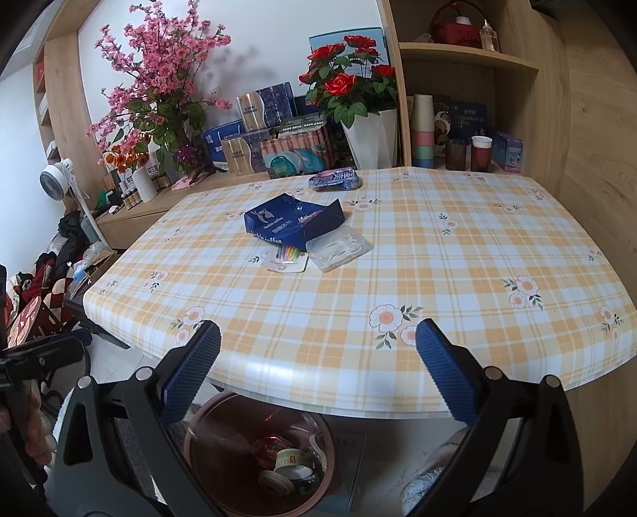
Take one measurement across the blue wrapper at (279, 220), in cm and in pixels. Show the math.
Real size ≈ 17.0 cm
Edges: (244, 217), (338, 227)
Size in pixels = sqrt((338 - 244)^2 + (227 - 217)^2) = 95 px
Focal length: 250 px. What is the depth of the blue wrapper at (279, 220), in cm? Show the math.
Depth = focal length * real size / size in pixels = 250 * 17.0 / 95 = 44.7 cm
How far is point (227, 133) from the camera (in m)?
0.95
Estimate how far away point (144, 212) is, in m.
0.99
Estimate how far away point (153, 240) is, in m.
0.57
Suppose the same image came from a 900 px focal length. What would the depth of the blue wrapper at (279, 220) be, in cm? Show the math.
Depth = focal length * real size / size in pixels = 900 * 17.0 / 95 = 161.1 cm
